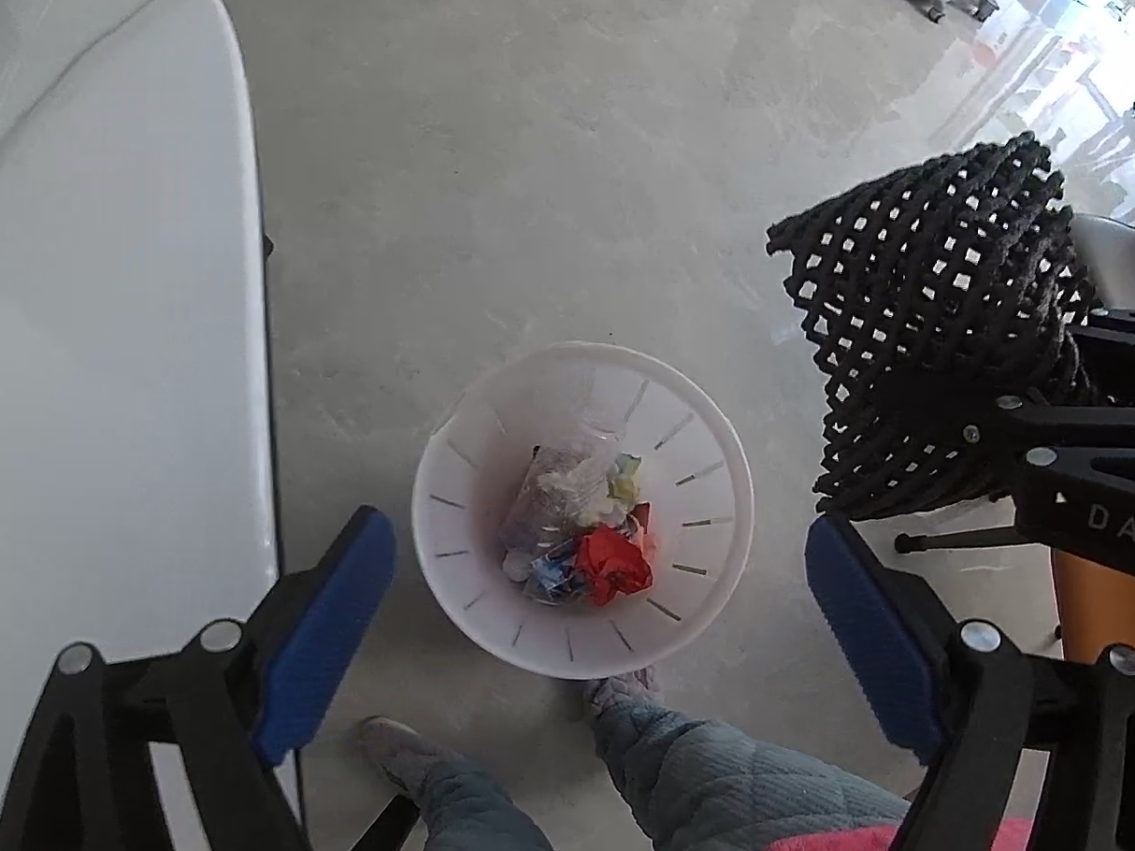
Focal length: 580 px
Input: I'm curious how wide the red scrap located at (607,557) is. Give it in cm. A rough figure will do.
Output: about 6 centimeters
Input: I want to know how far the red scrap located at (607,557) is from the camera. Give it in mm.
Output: about 542 millimeters
